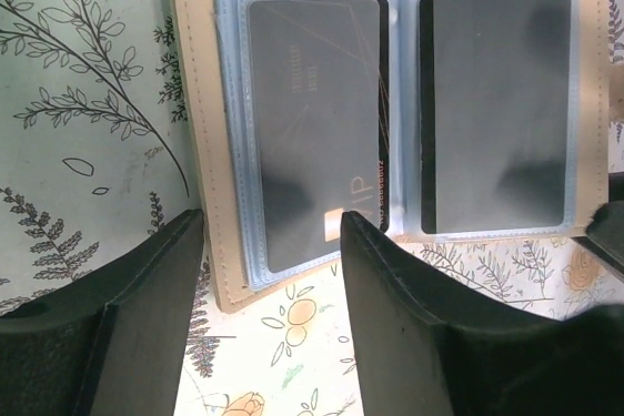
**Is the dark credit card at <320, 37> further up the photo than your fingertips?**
yes

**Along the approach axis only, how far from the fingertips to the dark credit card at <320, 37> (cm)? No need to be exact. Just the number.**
4

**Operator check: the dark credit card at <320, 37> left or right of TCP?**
right

